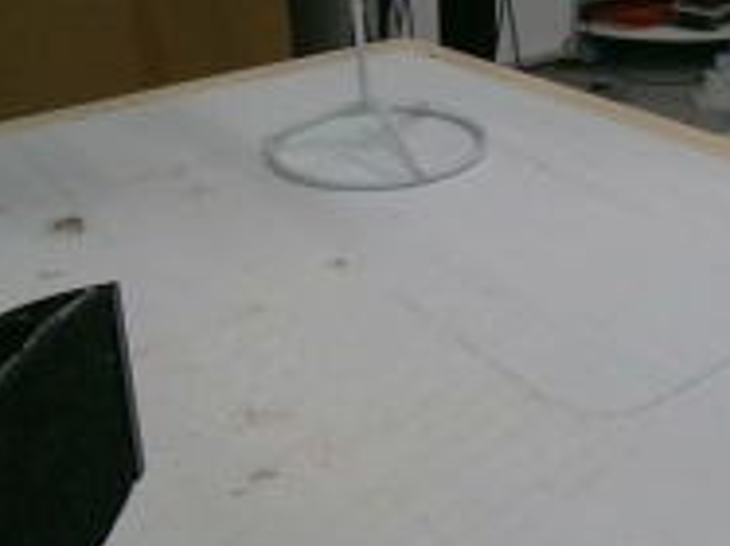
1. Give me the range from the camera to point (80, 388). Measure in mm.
About 80 mm.
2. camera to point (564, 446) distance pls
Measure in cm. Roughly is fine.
About 28 cm.
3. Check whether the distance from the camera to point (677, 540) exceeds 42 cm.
No.
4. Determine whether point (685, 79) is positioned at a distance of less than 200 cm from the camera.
No.
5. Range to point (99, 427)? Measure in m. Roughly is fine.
About 0.08 m.
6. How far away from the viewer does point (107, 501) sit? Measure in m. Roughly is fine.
About 0.08 m.
